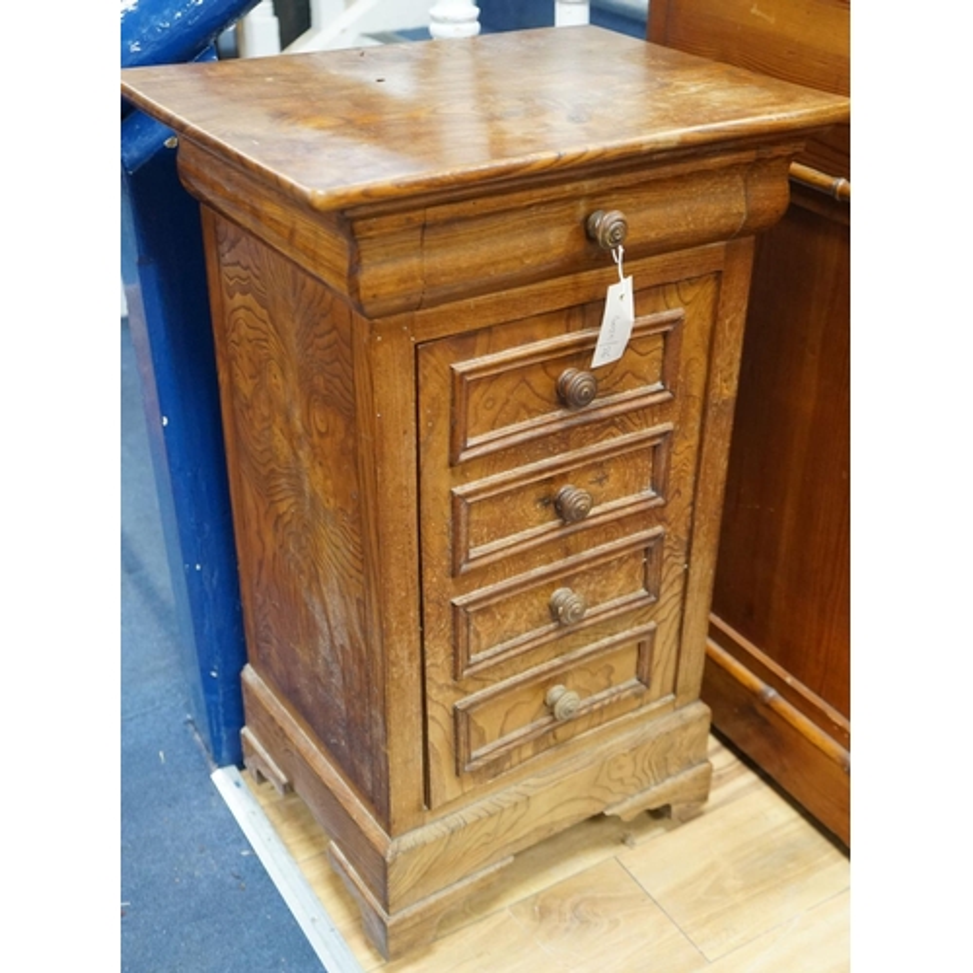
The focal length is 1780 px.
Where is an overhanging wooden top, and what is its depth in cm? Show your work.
Position in the image: (468, 109)
Edges: (135, 104), (847, 104)
Size in the image = 847 - 135 = 712 px
Actual size ≈ 60.6 cm
Distance = focal length * actual size / size in the image = 1780 * 60.6 / 712 = 151.5 cm
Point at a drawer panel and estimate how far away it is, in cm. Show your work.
Position in the image: (547, 386)
Edges: (452, 419), (678, 347)
Size in the image = sqrt((678 - 452)^2 + (419 - 347)^2) = 237 px
Actual size ≈ 20.8 cm
Distance = focal length * actual size / size in the image = 1780 * 20.8 / 237 = 156.2 cm
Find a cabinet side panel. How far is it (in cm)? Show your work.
Position in the image: (300, 495)
Edges: (253, 238), (364, 798)
Size in the image = sqrt((364 - 253)^2 + (798 - 238)^2) = 571 px
Actual size ≈ 54.0 cm
Distance = focal length * actual size / size in the image = 1780 * 54.0 / 571 = 168.3 cm
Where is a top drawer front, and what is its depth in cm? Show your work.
Position in the image: (555, 228)
Edges: (353, 271), (785, 181)
Size in the image = sqrt((785 - 353)^2 + (271 - 181)^2) = 441 px
Actual size ≈ 36.2 cm
Distance = focal length * actual size / size in the image = 1780 * 36.2 / 441 = 146.1 cm
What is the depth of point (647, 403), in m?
1.635
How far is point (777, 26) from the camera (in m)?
1.709
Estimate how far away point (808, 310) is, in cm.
177.8
